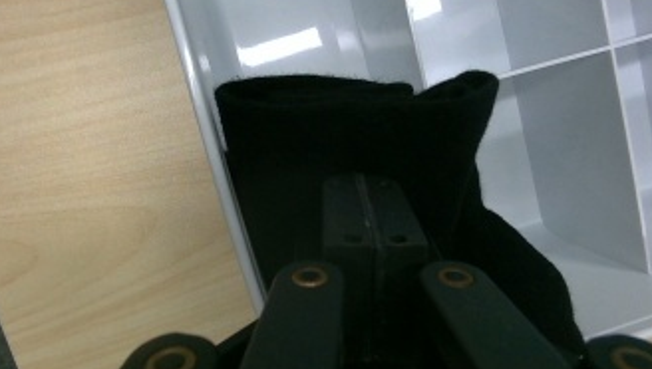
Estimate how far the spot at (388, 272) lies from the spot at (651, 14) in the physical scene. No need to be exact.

around 19 centimeters

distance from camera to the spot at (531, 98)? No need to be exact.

around 18 centimeters

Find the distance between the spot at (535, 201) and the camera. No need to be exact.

around 20 centimeters

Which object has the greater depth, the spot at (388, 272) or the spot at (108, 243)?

the spot at (108, 243)

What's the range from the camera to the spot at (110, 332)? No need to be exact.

around 18 centimeters

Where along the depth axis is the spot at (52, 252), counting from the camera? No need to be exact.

around 17 centimeters

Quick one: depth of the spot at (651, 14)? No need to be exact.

around 18 centimeters

